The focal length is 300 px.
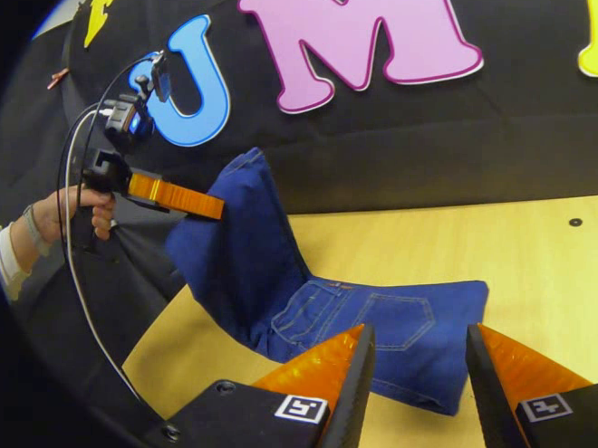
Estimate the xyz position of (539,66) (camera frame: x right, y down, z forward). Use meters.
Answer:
(0.314, -0.261, 0.244)

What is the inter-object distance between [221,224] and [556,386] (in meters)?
0.385

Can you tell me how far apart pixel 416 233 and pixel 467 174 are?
167mm

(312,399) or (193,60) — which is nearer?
(312,399)

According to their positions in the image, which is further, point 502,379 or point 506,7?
point 506,7

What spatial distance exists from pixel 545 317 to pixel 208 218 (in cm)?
46.7

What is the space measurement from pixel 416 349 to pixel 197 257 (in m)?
0.301

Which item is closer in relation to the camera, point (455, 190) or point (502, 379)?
point (502, 379)

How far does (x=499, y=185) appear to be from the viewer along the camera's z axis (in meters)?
0.438

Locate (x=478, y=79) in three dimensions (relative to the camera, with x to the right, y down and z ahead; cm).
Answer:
(24.4, -24.6, 31.3)

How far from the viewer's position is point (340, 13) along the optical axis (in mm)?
337

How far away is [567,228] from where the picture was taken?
0.332 metres

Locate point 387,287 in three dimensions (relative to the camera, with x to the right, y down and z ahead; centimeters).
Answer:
(13.1, 11.4, 42.6)

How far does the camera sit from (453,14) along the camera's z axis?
0.848ft

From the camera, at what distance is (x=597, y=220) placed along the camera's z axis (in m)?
0.298

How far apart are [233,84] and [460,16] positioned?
0.443m

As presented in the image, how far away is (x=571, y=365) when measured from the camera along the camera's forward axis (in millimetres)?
187

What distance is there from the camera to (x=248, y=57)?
470 millimetres

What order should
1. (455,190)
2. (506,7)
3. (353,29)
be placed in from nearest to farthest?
(506,7)
(353,29)
(455,190)

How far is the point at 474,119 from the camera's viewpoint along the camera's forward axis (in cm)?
36.8

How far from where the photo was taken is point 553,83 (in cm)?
24.9

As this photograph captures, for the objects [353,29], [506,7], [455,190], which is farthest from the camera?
[455,190]

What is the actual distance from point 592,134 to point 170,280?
43.54 inches
